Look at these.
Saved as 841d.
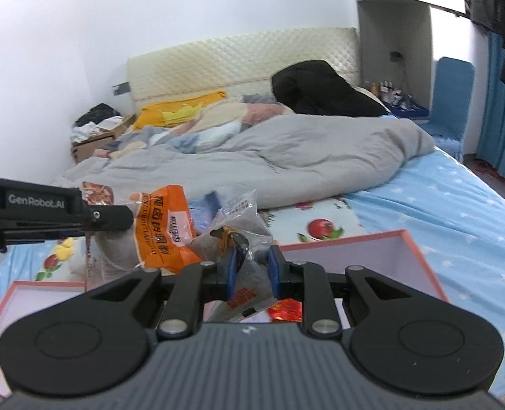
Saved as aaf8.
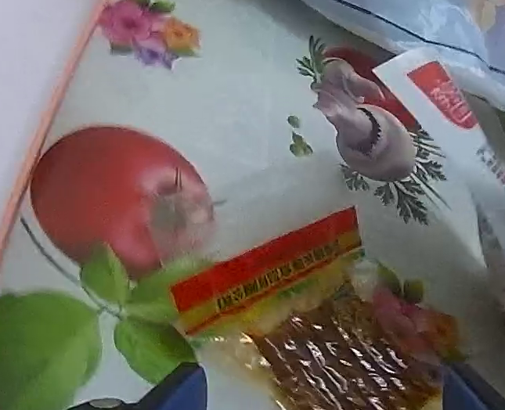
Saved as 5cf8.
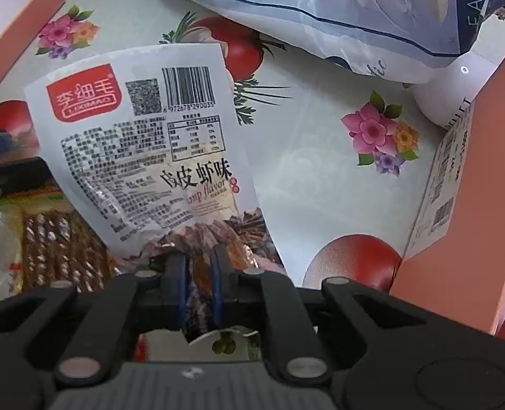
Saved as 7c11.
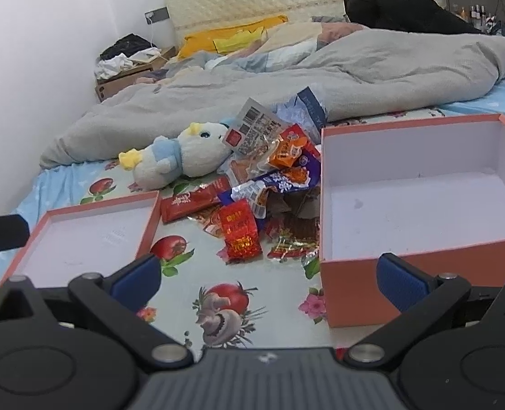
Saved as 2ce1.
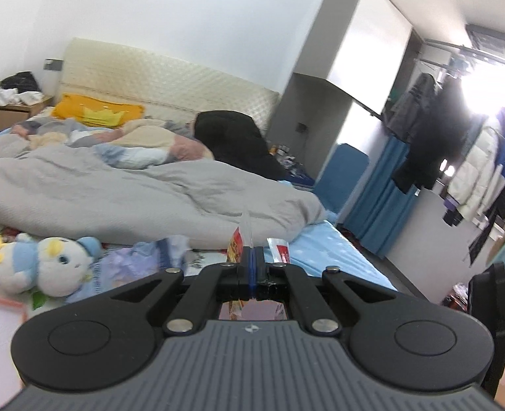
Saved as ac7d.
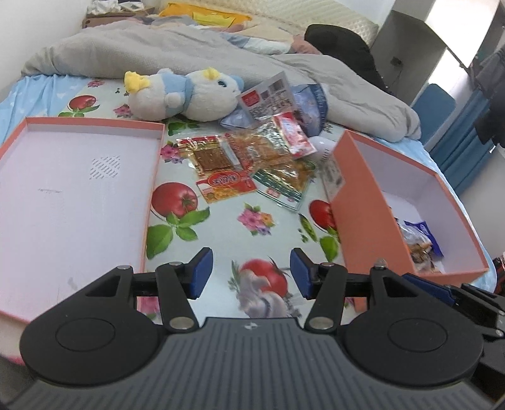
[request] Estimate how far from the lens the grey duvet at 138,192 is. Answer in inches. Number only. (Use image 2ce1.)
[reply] 28.2
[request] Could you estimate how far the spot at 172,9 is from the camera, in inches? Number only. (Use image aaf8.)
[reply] 11.5
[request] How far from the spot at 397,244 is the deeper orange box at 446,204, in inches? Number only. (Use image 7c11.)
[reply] 4.9
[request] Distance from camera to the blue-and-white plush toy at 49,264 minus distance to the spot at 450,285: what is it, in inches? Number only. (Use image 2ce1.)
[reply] -50.6
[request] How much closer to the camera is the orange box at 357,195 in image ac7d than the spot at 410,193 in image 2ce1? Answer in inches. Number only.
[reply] 65.9
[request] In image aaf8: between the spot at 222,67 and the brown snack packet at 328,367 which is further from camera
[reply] spot at 222,67
